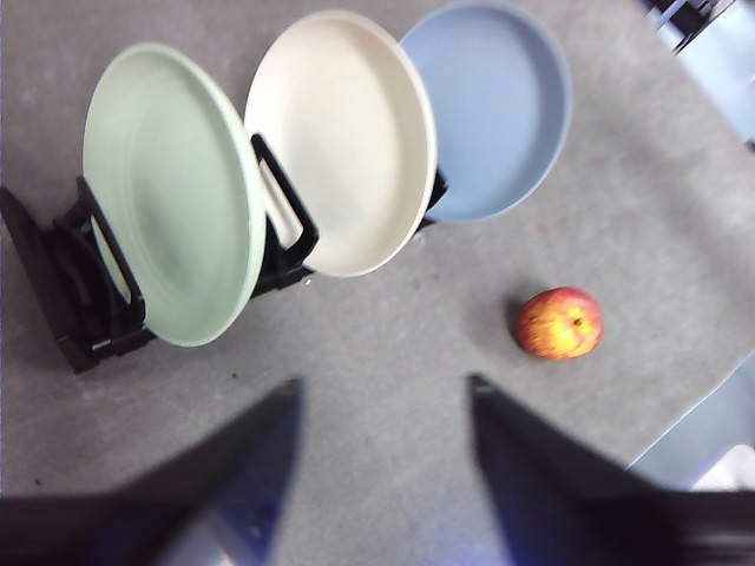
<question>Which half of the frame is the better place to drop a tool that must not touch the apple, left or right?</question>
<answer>left</answer>
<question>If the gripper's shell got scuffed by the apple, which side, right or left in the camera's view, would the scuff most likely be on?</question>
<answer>right</answer>
